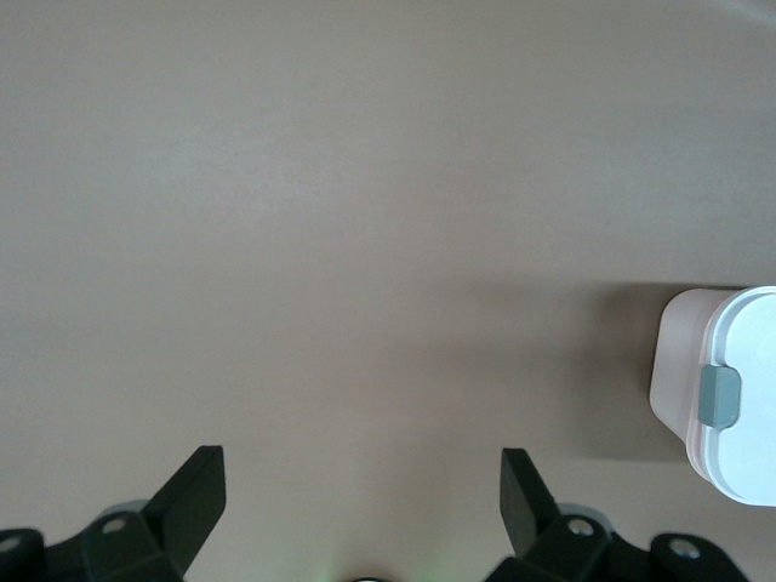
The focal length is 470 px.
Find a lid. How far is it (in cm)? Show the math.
Pixel: (736, 397)
Edges: (737, 294), (737, 500)
Size in pixels = 500 - 294 = 206 px
Real size ≈ 23.0 cm
Distance = focal length · real size / size in pixels = 470 · 23.0 / 206 = 52.5 cm
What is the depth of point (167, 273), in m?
0.635
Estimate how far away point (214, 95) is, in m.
0.601
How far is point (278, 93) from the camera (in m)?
0.602
